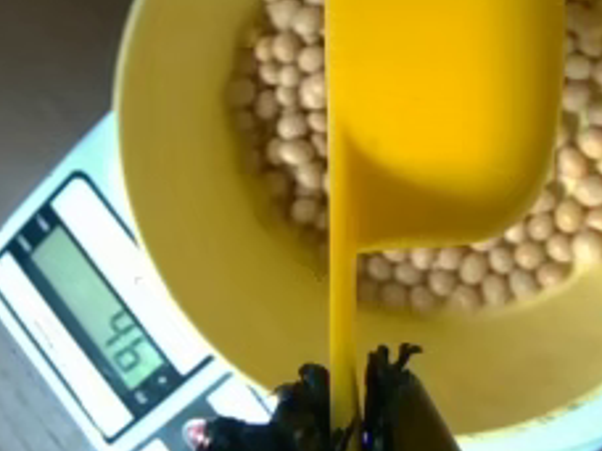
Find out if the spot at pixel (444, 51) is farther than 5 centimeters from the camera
yes
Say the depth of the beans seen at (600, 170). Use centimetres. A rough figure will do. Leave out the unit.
18
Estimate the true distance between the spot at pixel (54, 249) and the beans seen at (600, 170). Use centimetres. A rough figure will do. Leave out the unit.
16
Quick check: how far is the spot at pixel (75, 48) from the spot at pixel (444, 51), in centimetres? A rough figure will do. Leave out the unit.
19
